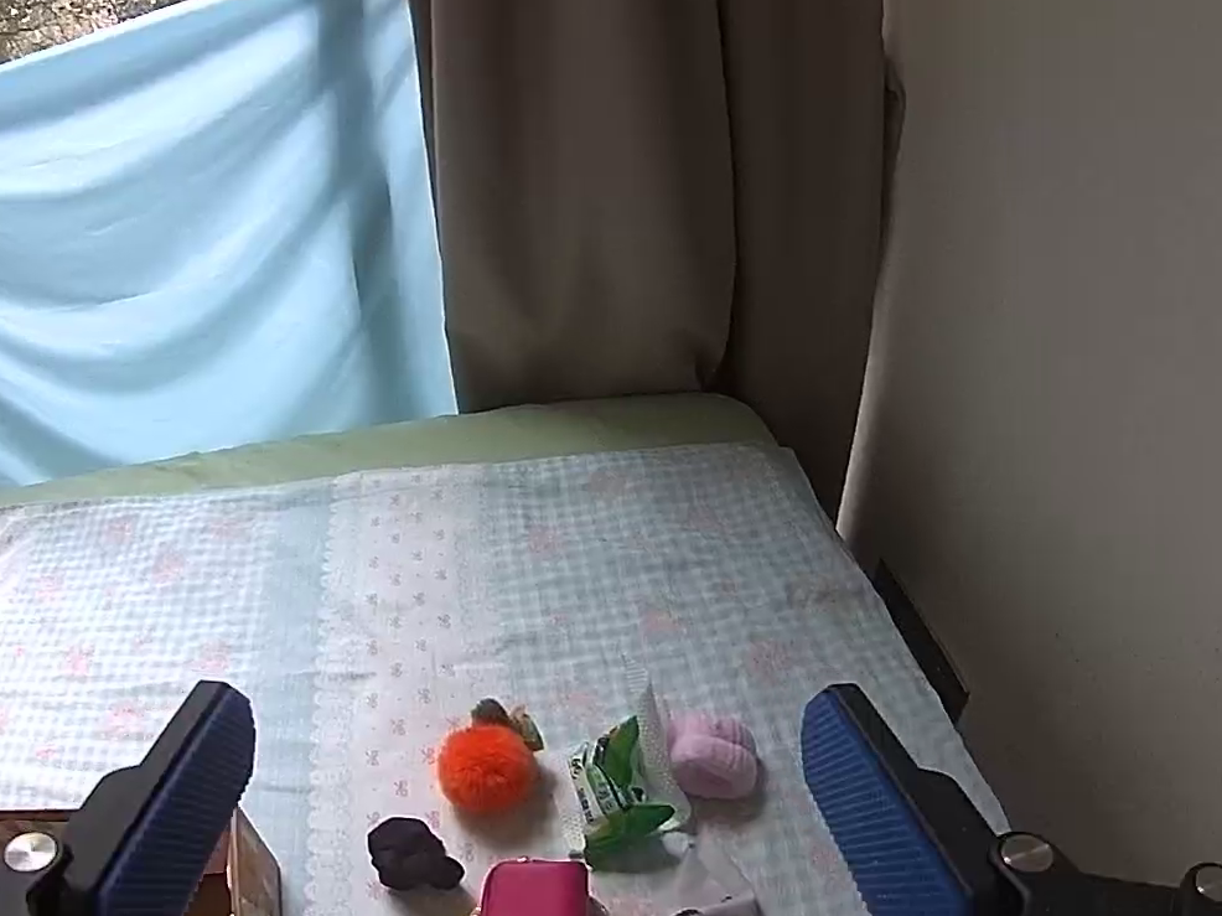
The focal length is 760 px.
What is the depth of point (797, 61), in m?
0.752
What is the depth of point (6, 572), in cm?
81.8
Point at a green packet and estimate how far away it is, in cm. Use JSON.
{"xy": [627, 797], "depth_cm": 51.3}
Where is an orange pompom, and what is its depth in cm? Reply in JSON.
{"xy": [490, 769], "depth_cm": 53.7}
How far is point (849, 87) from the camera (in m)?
0.747
